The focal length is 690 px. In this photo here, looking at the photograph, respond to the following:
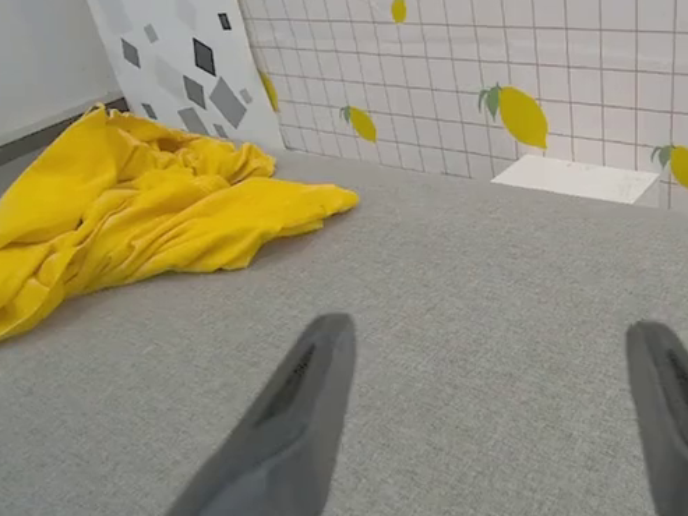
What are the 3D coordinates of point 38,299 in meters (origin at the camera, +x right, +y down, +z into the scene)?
(-0.162, 0.022, 0.402)

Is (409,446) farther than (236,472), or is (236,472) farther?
(409,446)

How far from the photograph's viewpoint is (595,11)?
84.0cm

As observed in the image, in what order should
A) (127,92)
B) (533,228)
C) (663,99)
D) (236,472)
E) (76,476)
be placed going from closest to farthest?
(236,472) < (76,476) < (533,228) < (663,99) < (127,92)

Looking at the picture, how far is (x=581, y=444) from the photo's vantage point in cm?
24.2

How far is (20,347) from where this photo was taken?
40.1 centimetres

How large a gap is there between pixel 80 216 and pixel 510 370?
279 mm

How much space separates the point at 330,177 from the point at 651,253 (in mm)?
267

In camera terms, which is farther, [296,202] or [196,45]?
[196,45]

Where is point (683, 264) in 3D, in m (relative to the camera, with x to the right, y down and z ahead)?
(0.174, 0.003, 0.331)

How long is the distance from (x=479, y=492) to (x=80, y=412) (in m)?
0.195

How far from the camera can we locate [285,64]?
129.7cm

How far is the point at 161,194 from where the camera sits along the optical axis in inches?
16.99

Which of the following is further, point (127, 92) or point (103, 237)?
point (127, 92)

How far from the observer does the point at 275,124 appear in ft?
4.616

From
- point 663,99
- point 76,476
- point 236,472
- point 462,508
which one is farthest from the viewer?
point 663,99

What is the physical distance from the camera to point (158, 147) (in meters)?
0.558

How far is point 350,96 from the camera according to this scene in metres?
1.220

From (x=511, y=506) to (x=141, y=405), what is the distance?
0.178 metres

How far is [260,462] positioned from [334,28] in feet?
3.800

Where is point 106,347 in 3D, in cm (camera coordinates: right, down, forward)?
(-11.9, 4.6, 37.8)

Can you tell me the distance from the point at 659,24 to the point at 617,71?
0.084m

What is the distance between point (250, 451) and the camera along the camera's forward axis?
3.30 inches
